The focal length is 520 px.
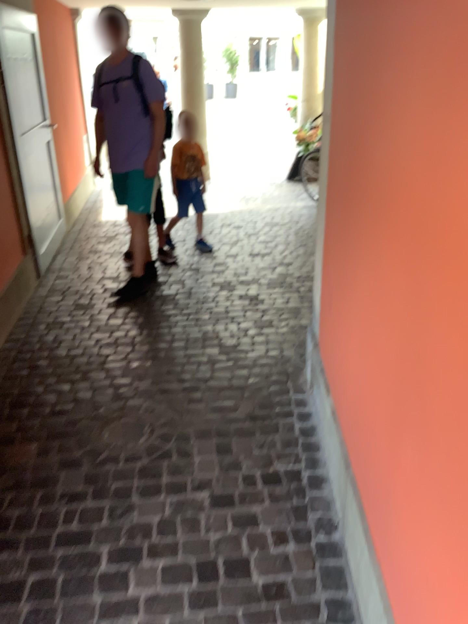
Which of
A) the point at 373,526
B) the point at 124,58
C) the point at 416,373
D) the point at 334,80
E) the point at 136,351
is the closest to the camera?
the point at 416,373

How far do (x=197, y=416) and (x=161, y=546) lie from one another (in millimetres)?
717

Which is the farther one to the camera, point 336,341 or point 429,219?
point 336,341

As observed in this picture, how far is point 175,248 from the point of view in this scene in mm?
4688

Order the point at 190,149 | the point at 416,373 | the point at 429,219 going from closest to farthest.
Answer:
the point at 429,219
the point at 416,373
the point at 190,149

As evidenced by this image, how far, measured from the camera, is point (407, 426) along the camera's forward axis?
3.62 feet

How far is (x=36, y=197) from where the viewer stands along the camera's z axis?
165 inches

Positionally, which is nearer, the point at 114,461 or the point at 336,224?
the point at 336,224

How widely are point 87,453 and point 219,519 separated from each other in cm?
65

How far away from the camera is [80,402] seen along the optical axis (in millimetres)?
2494

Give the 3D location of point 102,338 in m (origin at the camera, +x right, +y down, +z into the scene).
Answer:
(-0.78, 0.20, 3.11)

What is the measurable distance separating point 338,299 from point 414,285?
2.51 feet

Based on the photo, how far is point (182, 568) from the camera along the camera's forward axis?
1.66 m

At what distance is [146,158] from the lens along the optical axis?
338cm

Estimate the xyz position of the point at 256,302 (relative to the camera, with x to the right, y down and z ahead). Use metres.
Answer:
(0.16, -0.02, 3.57)

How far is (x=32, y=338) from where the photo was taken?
3107mm

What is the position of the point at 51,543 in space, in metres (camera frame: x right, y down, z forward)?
(-0.61, 0.80, 1.75)

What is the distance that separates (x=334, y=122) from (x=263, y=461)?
4.33 ft

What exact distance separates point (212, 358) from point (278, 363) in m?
0.36

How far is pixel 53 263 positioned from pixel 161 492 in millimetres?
2806

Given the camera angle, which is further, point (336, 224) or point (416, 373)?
point (336, 224)

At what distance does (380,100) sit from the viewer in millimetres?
1252

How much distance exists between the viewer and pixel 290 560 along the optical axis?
1.69 metres
